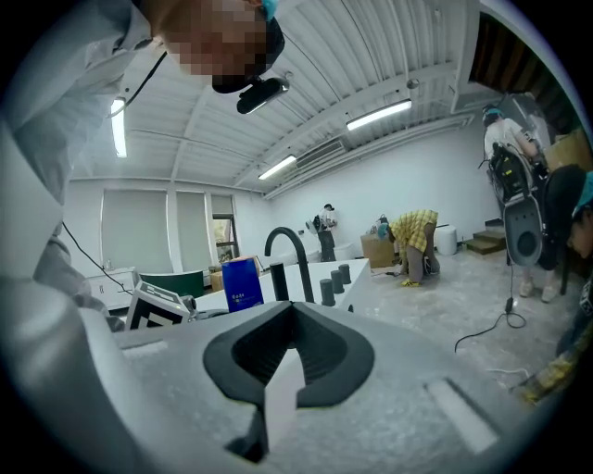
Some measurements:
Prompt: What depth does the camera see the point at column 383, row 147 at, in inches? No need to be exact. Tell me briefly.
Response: The depth of the point at column 383, row 147 is 100 in.

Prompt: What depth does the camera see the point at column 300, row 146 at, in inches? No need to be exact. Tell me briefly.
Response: The depth of the point at column 300, row 146 is 113 in.

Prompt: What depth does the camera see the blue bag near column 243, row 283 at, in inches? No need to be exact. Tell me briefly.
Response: The depth of the blue bag near column 243, row 283 is 8 in.

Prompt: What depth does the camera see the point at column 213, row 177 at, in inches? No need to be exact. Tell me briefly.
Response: The depth of the point at column 213, row 177 is 131 in.

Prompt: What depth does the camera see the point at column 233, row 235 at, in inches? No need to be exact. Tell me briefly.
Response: The depth of the point at column 233, row 235 is 164 in.

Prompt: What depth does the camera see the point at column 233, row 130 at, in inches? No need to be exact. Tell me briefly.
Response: The depth of the point at column 233, row 130 is 79 in.

